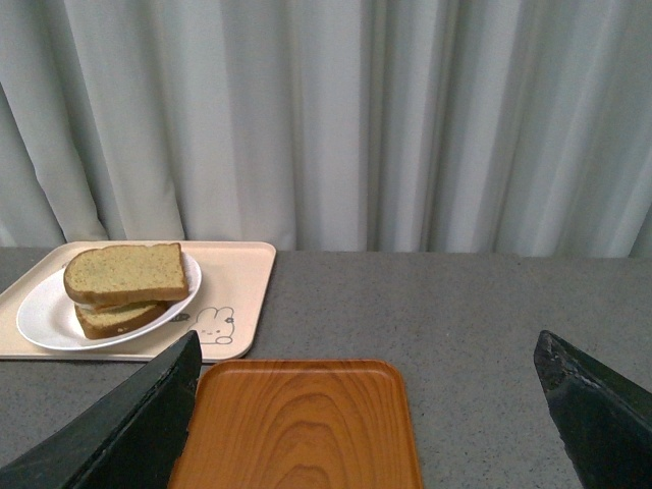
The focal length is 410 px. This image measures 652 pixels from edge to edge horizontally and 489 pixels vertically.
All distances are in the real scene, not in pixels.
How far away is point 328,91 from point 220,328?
353 mm

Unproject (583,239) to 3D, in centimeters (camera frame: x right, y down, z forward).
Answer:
(43.9, -1.6, 68.8)

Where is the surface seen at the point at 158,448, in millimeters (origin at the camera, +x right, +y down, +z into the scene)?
(-33, 39, 79)

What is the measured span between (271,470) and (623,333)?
0.46m

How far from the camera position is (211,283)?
608 mm

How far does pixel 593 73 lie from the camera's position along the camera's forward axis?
0.54 m

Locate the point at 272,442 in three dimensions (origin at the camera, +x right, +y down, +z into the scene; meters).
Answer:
(-0.051, 0.183, 0.382)

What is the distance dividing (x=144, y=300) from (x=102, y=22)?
353 millimetres

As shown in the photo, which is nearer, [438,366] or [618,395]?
[618,395]

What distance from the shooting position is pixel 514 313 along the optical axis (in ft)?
1.80

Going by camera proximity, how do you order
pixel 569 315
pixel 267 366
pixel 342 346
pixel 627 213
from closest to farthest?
pixel 267 366
pixel 342 346
pixel 569 315
pixel 627 213

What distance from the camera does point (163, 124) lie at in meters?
0.60

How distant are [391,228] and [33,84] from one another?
0.56 metres

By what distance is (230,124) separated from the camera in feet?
1.89

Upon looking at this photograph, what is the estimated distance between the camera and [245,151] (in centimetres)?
60.0

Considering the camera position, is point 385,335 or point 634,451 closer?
point 634,451

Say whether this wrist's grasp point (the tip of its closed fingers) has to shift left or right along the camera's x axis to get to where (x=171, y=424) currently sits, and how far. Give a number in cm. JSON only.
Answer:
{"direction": "left", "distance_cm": 4.0}

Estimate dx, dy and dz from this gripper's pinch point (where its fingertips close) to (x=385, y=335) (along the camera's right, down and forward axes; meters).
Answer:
(0.066, 0.086, 0.410)

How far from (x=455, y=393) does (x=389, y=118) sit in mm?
395

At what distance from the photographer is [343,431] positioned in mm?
390

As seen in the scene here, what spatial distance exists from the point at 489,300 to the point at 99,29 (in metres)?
0.63

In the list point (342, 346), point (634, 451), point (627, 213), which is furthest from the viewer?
point (627, 213)

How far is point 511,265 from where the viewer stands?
2.158ft

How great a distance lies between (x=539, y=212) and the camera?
0.65 metres

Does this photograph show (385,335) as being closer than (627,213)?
Yes

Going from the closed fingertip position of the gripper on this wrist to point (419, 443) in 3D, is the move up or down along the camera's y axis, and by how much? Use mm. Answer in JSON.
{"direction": "down", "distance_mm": 161}

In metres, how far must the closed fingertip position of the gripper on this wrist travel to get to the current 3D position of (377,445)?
0.32
